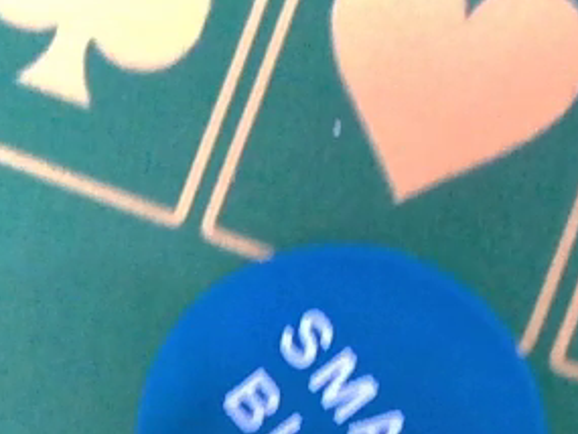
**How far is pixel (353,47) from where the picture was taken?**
roughly 3.9 inches

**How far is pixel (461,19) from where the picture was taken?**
roughly 3.8 inches

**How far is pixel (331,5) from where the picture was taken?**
roughly 3.9 inches

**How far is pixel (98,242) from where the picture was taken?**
roughly 4.0 inches

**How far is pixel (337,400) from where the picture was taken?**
roughly 3.6 inches

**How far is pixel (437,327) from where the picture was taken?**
roughly 3.6 inches

